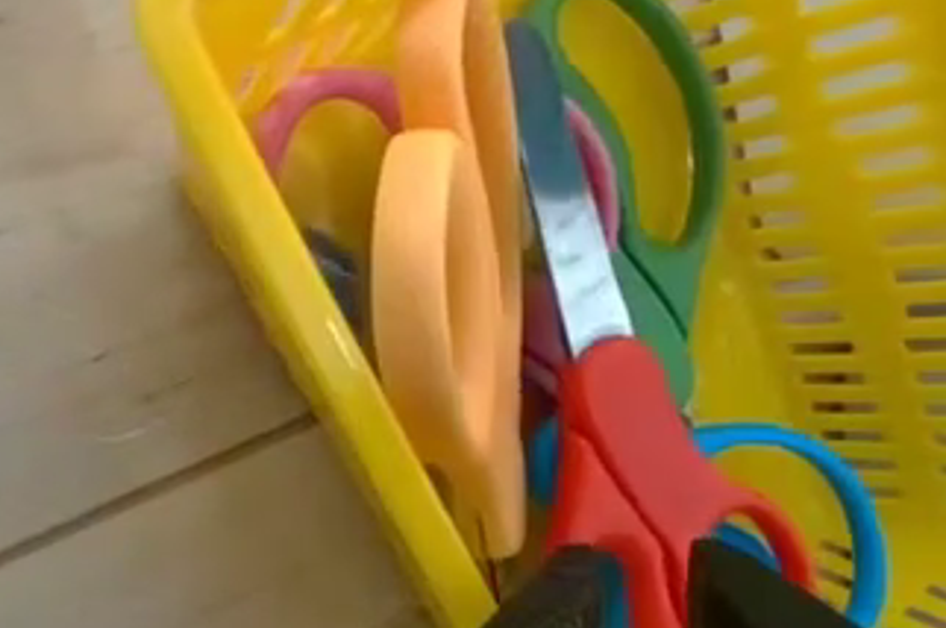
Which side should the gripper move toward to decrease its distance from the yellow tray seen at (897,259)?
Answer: right
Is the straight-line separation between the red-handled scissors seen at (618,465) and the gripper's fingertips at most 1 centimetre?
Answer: no
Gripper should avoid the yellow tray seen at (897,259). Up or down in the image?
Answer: down
